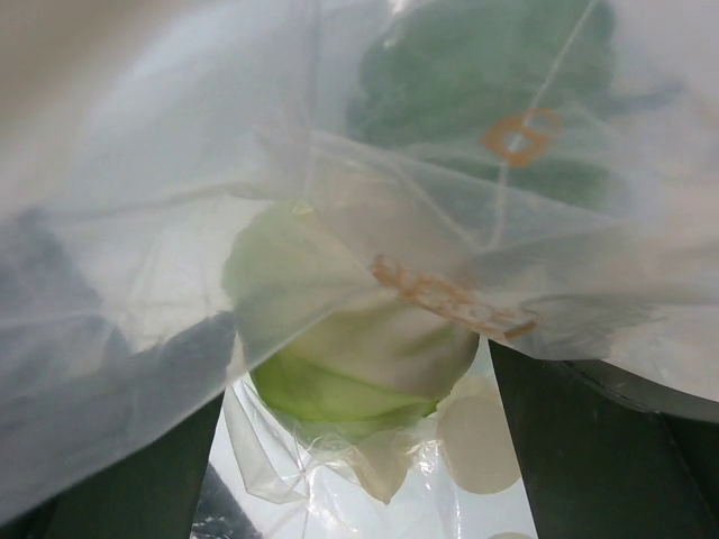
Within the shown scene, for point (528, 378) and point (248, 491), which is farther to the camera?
point (248, 491)

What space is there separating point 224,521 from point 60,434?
22.1 cm

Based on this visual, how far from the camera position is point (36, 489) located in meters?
0.063

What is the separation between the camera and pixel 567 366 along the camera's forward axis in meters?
0.097

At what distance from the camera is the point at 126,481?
0.083m

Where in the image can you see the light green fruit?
(337,359)

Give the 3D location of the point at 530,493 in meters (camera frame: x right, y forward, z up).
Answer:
(0.044, 0.114, -0.058)

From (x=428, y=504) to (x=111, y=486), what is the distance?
16.7 cm

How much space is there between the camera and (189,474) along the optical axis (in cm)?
11.2

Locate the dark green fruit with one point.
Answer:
[483,90]

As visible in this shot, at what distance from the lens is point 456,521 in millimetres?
206

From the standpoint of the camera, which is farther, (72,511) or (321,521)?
(321,521)

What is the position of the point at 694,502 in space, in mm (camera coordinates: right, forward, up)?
(46, 60, -32)

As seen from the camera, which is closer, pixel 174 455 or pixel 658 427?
pixel 658 427

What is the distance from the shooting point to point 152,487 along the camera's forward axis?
3.64 inches

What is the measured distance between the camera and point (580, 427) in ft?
0.287

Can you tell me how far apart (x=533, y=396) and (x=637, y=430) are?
0.142 feet

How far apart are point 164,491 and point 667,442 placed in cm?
9.9

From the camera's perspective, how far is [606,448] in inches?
3.08
